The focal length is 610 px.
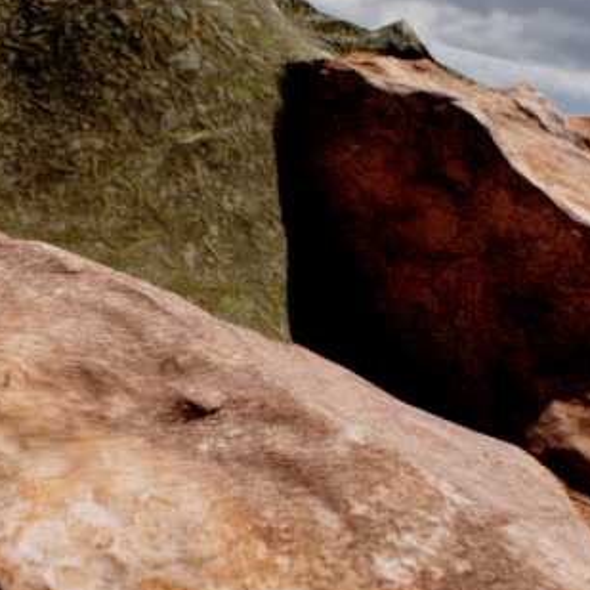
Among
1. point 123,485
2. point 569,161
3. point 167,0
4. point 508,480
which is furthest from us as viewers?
point 569,161

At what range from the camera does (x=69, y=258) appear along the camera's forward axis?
19.7 meters

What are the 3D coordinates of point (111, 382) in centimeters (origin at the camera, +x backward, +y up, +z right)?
(-1572, -234, -491)

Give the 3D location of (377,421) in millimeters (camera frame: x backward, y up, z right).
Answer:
(-19810, -4053, 2527)

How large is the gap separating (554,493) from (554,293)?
837 cm

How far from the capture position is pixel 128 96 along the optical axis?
26.6m

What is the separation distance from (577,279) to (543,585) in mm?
15267

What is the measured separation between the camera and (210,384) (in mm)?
16525

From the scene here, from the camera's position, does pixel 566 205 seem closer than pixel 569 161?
Yes

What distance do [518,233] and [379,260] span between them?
19.1ft

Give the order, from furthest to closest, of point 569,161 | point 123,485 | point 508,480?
point 569,161
point 508,480
point 123,485

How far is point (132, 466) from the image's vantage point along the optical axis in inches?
549

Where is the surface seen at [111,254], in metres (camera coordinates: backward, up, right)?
(-22.34, 1.49, -6.94)

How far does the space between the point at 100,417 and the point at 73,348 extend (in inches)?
90.4

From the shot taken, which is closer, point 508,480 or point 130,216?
point 508,480

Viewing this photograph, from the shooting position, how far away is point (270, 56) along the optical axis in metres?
31.8

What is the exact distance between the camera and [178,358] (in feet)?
56.1

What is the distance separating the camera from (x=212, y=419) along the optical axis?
15478 mm

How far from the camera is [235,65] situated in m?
30.0

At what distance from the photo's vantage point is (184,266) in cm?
2359

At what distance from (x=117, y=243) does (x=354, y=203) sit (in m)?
11.3

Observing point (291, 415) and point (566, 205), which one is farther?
point (566, 205)

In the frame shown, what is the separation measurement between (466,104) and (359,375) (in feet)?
41.3
